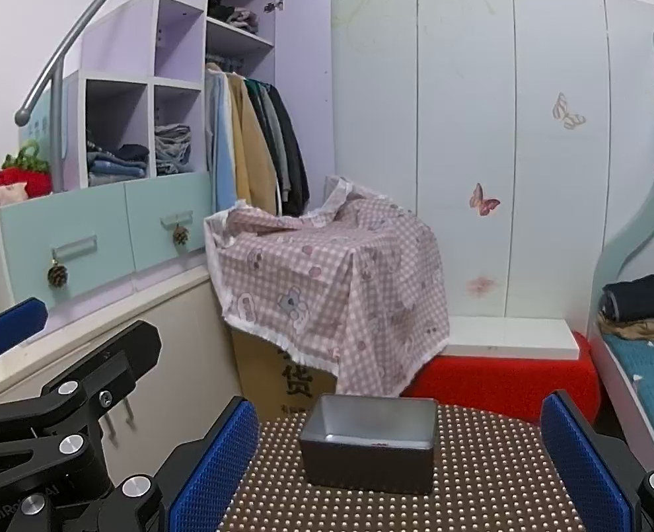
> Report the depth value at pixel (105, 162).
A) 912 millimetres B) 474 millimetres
A)
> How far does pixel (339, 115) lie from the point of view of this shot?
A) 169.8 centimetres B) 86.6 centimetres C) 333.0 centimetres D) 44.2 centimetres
A)
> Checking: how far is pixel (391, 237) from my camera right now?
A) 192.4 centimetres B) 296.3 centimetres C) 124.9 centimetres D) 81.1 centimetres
C)
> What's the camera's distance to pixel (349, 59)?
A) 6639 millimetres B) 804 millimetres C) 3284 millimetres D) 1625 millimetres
D)
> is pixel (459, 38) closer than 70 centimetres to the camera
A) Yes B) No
B)
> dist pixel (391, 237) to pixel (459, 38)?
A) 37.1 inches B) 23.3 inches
A)
